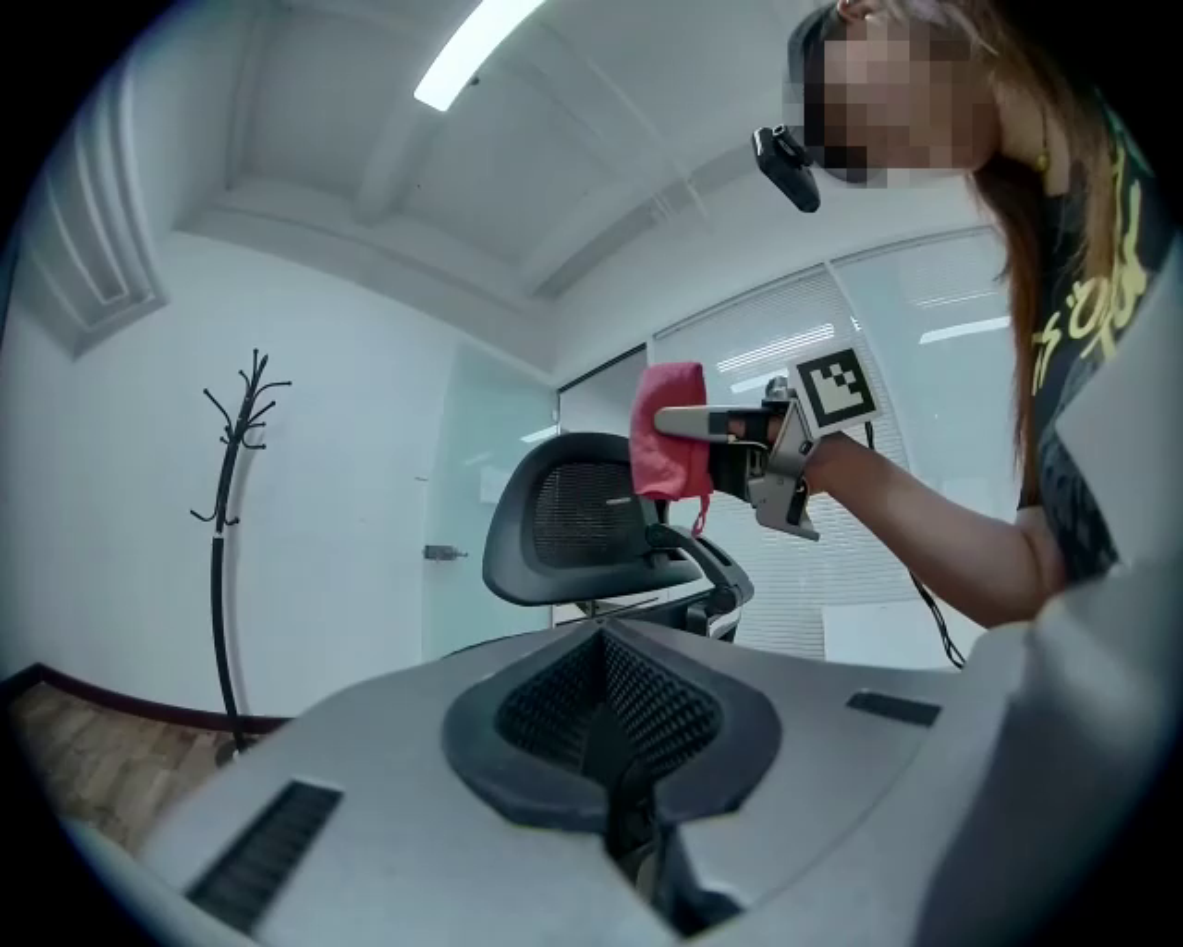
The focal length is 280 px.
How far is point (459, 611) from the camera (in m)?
1.427
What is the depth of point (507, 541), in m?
0.258
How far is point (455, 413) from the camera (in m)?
1.626
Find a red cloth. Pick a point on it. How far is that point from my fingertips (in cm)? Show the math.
Where the fingertips would meet: at (614, 604), depth ~ 11.0 cm
Red cloth: at (668, 465), depth ~ 27.4 cm
Ahead = object depth - fingertip depth = 27.4 - 11.0 = 16.4 cm
Right of the fingertips ~ 6.5 cm
Down from the fingertips ~ -6.5 cm
Straight-line distance = sqrt(ahead**2 + right**2 + down**2) = sqrt(16.4**2 + 6.5**2 + (-6.5)**2) = 18.8 cm
